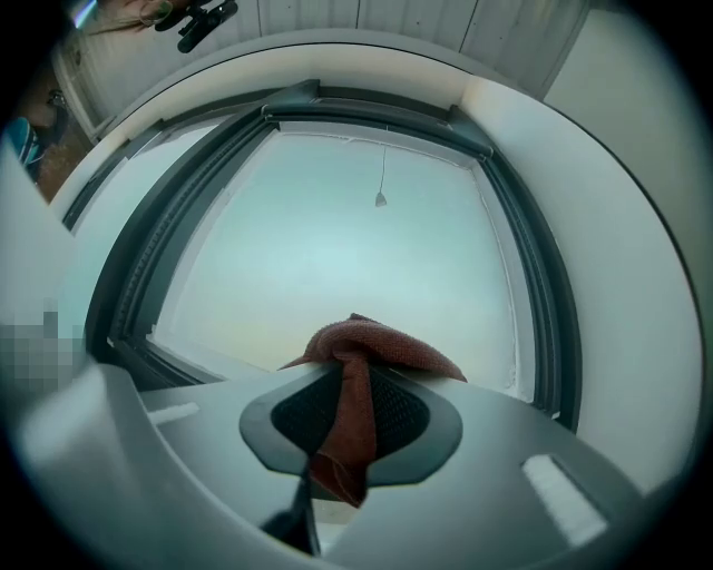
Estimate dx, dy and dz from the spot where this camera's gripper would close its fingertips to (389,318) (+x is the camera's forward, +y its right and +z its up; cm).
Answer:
(16.5, 6.3, -1.0)

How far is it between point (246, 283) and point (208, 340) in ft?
0.397

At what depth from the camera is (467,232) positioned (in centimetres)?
37.1

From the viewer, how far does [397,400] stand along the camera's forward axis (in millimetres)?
67

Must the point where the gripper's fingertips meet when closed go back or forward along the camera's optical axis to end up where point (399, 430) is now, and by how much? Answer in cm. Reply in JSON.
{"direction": "back", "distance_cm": 4.3}

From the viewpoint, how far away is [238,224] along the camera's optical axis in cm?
31.7

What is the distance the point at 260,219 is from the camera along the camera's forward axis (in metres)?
0.325

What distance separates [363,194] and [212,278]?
0.376m

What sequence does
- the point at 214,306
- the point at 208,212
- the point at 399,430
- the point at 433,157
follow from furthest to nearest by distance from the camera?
the point at 433,157 > the point at 208,212 > the point at 214,306 > the point at 399,430

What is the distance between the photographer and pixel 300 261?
0.296 meters

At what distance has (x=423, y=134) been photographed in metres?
0.417

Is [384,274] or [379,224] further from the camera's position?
[379,224]

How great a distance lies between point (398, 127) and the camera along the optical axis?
0.413 meters

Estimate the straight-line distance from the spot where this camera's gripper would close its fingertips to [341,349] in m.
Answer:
0.012

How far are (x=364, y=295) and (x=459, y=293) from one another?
19.2cm

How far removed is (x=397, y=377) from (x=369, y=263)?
247 mm

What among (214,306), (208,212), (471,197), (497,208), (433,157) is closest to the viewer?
(214,306)

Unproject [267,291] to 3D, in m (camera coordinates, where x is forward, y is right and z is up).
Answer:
(0.269, -0.150, -0.018)

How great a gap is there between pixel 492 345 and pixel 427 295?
0.177 m

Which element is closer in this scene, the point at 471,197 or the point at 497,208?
the point at 497,208

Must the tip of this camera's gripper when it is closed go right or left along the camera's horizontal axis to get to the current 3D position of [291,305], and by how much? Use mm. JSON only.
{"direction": "left", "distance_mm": 98}

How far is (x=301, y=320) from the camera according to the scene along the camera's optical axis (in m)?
0.257

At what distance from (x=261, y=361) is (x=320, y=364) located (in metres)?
0.194

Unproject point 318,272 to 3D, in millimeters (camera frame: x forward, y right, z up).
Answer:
(291, -66, 15)

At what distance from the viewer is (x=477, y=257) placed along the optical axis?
0.344 meters

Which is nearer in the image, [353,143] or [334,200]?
[334,200]

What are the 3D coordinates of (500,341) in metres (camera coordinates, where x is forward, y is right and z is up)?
(0.273, 0.300, -0.125)
